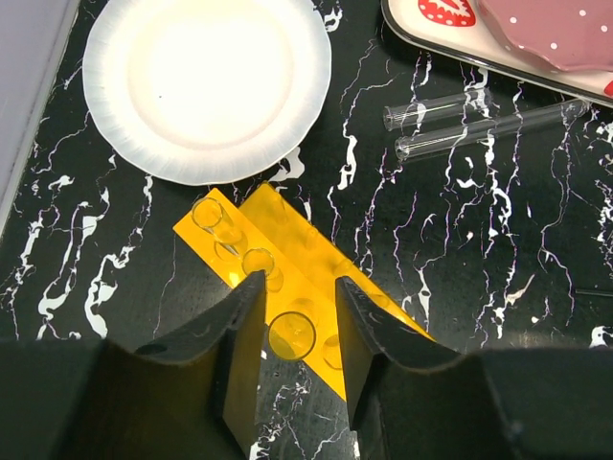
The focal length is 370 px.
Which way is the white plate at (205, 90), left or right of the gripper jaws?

left

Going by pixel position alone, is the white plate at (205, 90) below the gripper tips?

no

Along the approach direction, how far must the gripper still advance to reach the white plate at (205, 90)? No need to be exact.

23cm

